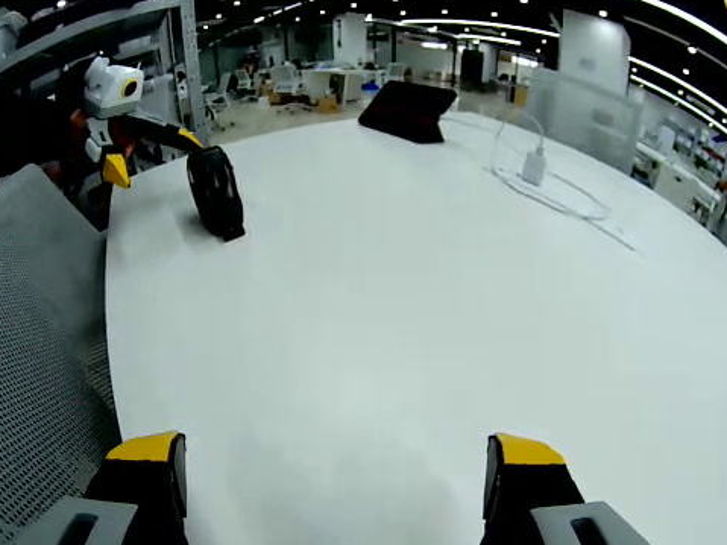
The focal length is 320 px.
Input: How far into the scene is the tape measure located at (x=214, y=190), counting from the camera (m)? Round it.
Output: 0.30 meters
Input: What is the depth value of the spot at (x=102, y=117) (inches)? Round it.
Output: 10 inches
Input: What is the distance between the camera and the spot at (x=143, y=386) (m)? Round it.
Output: 0.16 meters
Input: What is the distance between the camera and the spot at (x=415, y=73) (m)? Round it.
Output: 4.71 meters
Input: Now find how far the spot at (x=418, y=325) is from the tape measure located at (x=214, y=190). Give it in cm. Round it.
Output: 24 centimeters
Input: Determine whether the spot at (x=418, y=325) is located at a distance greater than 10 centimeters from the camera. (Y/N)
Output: Y
